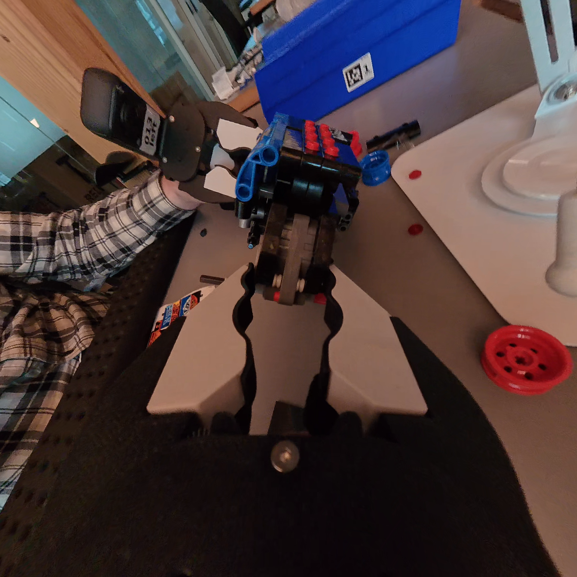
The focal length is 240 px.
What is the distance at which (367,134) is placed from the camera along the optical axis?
321 millimetres

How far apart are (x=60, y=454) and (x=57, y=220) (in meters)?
0.358

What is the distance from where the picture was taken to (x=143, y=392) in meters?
0.065

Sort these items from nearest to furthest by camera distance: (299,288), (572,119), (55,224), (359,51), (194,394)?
(194,394) → (299,288) → (572,119) → (359,51) → (55,224)

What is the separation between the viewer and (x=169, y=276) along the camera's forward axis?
35.6cm

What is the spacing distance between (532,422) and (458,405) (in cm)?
10.0

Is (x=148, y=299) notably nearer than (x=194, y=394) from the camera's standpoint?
No

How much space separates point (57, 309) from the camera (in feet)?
1.284

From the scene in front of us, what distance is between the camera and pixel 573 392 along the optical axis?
0.118 meters

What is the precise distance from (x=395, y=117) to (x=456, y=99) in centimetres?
6.5

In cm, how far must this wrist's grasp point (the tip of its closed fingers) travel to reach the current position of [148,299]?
25.4

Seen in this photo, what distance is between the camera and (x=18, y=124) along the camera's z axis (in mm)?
1602

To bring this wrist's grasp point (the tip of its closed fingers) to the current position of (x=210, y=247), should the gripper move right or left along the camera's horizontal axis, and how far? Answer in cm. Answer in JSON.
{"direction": "left", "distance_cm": 11.4}

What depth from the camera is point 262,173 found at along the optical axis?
0.110 metres

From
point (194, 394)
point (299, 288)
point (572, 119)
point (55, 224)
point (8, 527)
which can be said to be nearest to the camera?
point (194, 394)

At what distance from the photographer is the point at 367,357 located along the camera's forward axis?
76 mm

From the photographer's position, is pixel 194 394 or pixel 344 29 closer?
pixel 194 394

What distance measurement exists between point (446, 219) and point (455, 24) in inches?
13.06

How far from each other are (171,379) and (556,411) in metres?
0.173

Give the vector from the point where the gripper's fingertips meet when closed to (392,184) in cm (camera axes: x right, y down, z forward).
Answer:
(10.7, -9.3, 9.8)

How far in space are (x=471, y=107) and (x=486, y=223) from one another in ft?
0.558

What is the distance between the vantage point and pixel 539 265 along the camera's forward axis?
150mm

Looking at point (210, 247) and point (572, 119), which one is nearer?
point (572, 119)

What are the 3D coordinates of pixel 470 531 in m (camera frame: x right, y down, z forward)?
(0.030, 0.041, 0.040)

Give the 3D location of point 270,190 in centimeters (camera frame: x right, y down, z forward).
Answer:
(-0.8, -4.6, 11.5)

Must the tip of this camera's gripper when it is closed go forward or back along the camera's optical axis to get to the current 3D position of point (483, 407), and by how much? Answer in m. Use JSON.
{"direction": "back", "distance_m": 0.022}

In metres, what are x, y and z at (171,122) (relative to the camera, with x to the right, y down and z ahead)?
(-0.121, -0.172, 0.250)
